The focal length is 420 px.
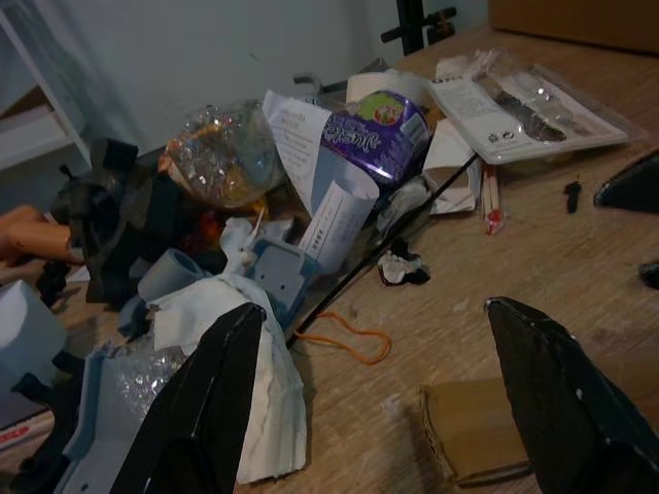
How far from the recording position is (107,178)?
281mm

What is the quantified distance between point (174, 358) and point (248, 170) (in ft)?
0.41

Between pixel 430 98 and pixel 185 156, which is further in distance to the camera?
pixel 430 98

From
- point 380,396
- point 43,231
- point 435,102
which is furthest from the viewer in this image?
point 43,231

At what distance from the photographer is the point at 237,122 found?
26.0 cm

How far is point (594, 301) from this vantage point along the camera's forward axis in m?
0.19

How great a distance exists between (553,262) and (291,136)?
6.41 inches

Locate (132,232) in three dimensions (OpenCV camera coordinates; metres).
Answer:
(-0.130, -0.011, 0.276)

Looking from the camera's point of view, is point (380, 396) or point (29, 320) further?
point (29, 320)

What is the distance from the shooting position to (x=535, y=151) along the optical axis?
257 mm

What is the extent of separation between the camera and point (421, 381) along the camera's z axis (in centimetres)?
18.1

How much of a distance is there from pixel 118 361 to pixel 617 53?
479mm

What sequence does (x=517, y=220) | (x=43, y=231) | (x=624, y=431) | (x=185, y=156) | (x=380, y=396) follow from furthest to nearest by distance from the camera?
(x=43, y=231), (x=185, y=156), (x=517, y=220), (x=380, y=396), (x=624, y=431)

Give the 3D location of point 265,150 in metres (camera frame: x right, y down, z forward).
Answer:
(-0.042, -0.062, 0.266)

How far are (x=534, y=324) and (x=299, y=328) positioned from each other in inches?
5.96

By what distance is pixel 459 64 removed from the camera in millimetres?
407

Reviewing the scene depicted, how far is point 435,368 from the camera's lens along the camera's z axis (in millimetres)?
184

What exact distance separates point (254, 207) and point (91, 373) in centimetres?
15.7

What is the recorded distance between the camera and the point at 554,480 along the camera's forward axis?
3.00 inches

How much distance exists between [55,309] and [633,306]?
36.8 cm

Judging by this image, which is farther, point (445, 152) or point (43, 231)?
point (43, 231)

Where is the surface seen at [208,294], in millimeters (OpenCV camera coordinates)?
(-58, 22, 200)

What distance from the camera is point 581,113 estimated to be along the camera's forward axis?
0.29 m
